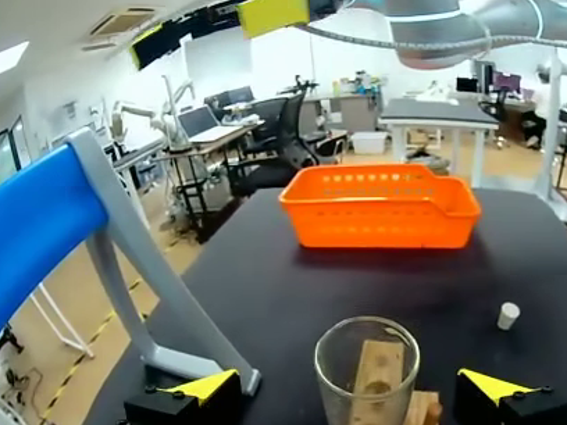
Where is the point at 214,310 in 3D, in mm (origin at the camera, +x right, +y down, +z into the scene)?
(-98, 128, 381)

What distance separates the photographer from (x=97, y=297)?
196.0 centimetres

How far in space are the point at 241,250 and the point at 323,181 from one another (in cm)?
19.4

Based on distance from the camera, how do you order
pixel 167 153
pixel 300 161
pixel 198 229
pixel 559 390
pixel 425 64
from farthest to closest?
pixel 198 229
pixel 167 153
pixel 300 161
pixel 425 64
pixel 559 390

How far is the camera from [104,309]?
1.80 metres

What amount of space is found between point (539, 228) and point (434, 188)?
21.8 centimetres

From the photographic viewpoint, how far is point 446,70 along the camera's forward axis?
13.070 ft

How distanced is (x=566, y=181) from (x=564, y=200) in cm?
100.3

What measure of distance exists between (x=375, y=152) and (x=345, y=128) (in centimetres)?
53.5

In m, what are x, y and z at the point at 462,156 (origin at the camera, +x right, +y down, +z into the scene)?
(2.142, -0.791, 3.140)

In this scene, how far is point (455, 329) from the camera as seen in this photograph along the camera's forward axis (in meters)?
0.26

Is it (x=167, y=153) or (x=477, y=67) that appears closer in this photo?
(x=167, y=153)

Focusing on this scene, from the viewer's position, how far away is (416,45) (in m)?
0.29

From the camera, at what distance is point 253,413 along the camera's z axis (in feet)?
0.77

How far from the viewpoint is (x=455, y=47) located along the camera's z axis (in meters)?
0.28

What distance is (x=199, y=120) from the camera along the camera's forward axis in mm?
2205

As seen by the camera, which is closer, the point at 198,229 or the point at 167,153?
the point at 167,153

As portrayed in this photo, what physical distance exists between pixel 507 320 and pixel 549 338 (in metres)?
0.07

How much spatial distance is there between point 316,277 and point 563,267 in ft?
1.26

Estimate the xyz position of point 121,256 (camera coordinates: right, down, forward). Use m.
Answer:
(-1.560, 0.330, 2.491)

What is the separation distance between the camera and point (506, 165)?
2.64 meters

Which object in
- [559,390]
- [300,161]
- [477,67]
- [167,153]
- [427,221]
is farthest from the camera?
[477,67]

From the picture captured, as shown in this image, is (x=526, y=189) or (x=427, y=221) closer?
(x=427, y=221)
